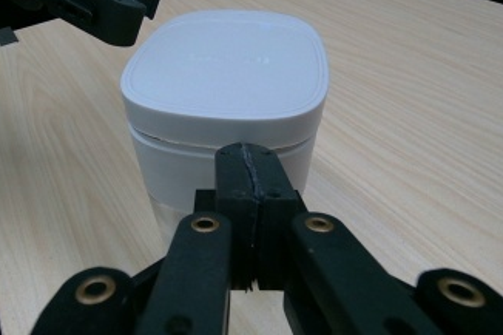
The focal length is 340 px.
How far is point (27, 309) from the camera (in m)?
0.180
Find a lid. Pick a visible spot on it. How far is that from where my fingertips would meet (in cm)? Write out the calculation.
Where the fingertips would meet: at (240, 169), depth ≈ 11.2 cm
Lid: at (224, 79), depth ≈ 10.2 cm
Forward = object depth - fingertip depth = 10.2 - 11.2 = -1.0 cm
Right of the fingertips ≈ -0.6 cm
Down from the fingertips ≈ -2.8 cm
Distance = √(forward² + right² + down²) = √((-1.0)² + (-0.6)² + (-2.8)²) = 3.0 cm
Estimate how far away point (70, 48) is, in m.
0.379
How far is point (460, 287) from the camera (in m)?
0.053
